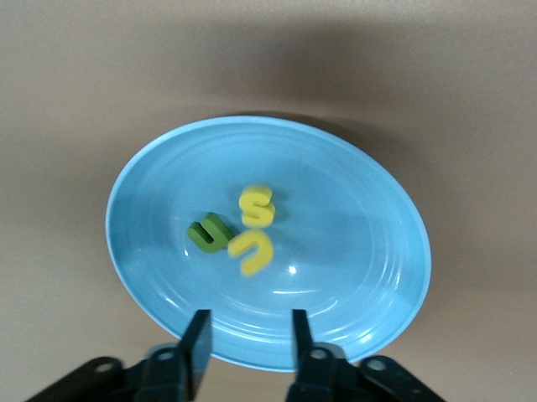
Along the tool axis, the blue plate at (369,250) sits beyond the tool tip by 0.038 metres.
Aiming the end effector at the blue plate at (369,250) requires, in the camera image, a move up.
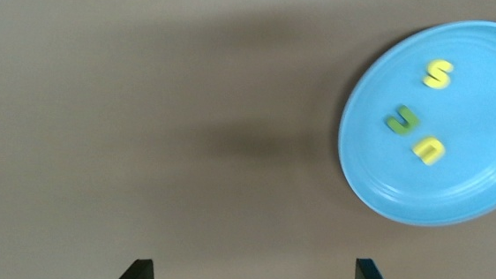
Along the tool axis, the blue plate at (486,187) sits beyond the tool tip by 0.173 metres.
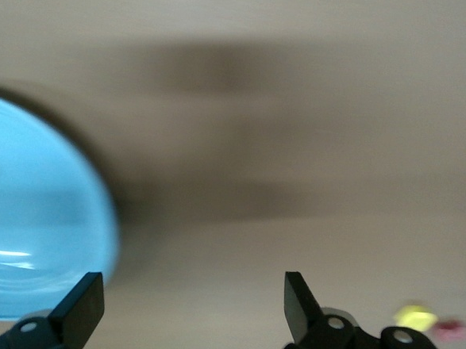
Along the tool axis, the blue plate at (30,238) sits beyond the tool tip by 0.078 metres.
